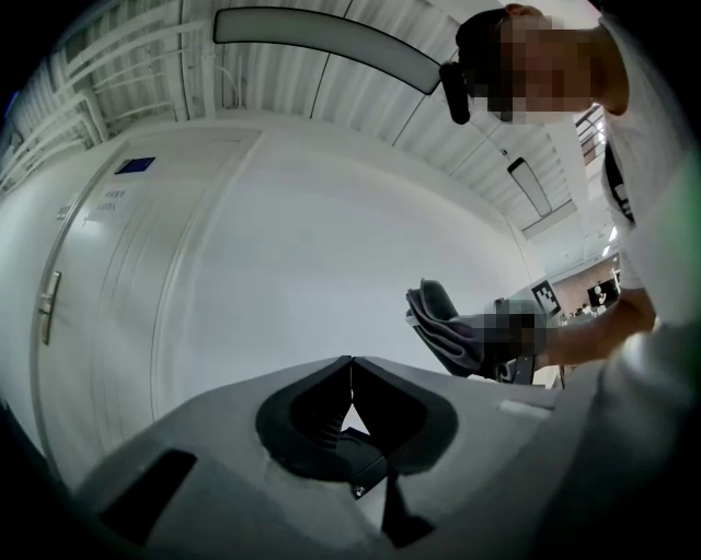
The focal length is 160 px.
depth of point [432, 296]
About 21.4 cm

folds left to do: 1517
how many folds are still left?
There are 1517 folds left to do.

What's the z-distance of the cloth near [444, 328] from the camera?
About 18.4 cm

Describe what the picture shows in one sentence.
A fisheye view over a gripper shows a person in a white top and dark cap holding a folded grey cloth in a white-walled room with a door on the left.

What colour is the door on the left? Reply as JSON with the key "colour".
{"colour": "white"}

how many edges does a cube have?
12 edges

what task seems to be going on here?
Handling a folded cloth

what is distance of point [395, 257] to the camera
About 73.1 cm

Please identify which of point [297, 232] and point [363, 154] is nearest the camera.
Point [297, 232]

